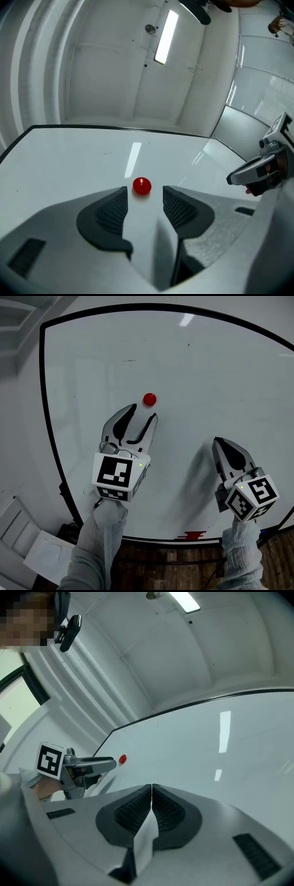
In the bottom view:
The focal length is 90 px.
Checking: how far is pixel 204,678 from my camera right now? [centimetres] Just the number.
121.9
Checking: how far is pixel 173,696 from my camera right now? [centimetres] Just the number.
175.6
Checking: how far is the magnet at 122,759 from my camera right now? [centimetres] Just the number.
26.3
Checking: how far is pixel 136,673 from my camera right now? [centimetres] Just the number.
153.4
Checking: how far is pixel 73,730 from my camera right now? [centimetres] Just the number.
85.6
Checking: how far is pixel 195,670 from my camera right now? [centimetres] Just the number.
120.9
